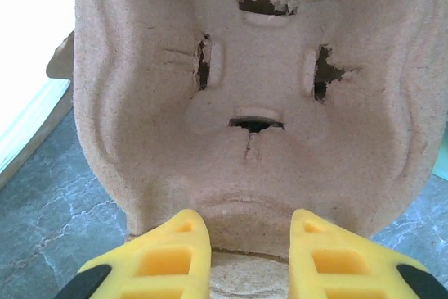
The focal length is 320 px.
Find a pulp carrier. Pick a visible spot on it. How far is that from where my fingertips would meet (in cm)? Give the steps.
Where the fingertips would meet: pixel (253, 228), depth ≈ 9.3 cm
Pulp carrier: pixel (265, 37), depth ≈ 11.8 cm
Forward = object depth - fingertip depth = 11.8 - 9.3 = 2.5 cm
Right of the fingertips ≈ 0.5 cm
Down from the fingertips ≈ -6.1 cm
Distance = √(forward² + right² + down²) = √(2.5² + 0.5² + (-6.1)²) = 6.6 cm
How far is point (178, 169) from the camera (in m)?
0.101
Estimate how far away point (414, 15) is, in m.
0.086
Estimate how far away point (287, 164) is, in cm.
10.3
